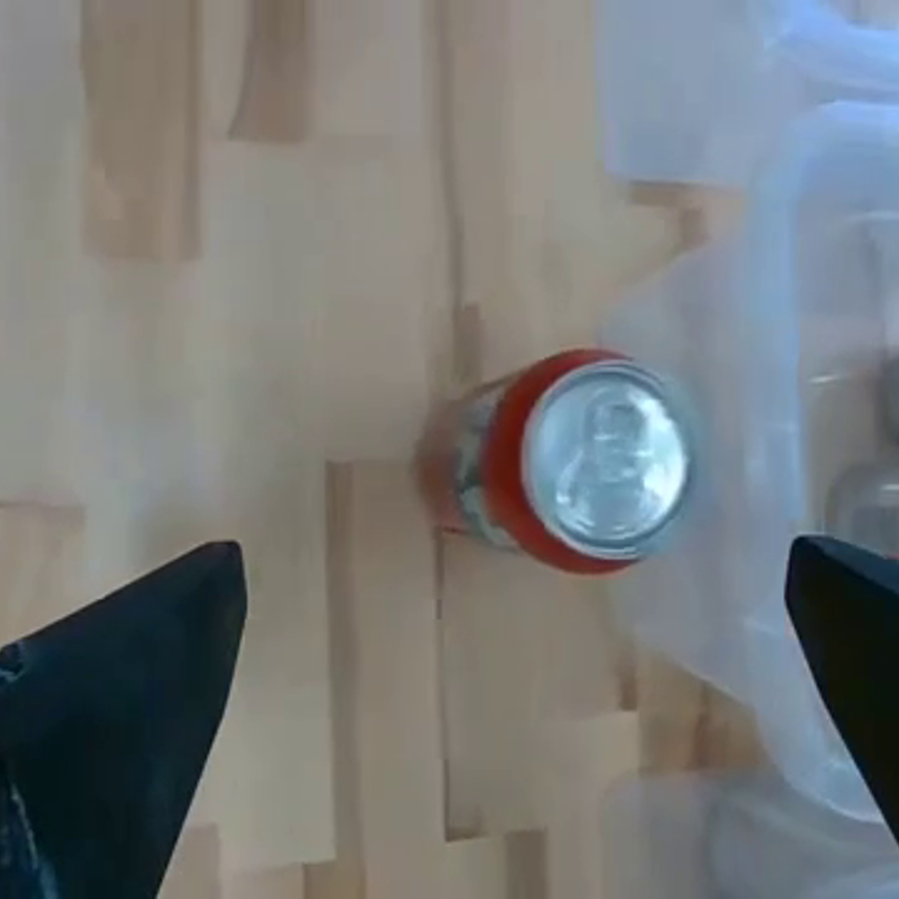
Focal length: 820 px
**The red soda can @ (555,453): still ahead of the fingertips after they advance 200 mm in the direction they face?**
Nope

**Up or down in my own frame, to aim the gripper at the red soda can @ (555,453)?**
Down

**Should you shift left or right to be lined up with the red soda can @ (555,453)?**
right

